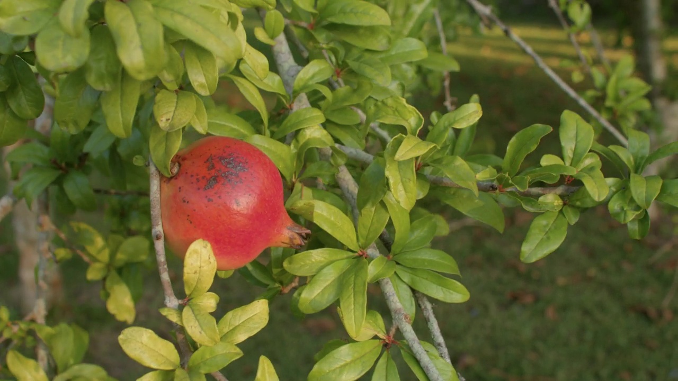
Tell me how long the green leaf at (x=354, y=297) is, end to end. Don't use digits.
forty-six millimetres
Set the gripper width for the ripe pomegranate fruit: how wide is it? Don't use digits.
seventy-seven millimetres
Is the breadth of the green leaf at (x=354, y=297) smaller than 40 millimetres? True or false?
true
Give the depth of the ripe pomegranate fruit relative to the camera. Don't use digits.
five hundred twenty-five millimetres
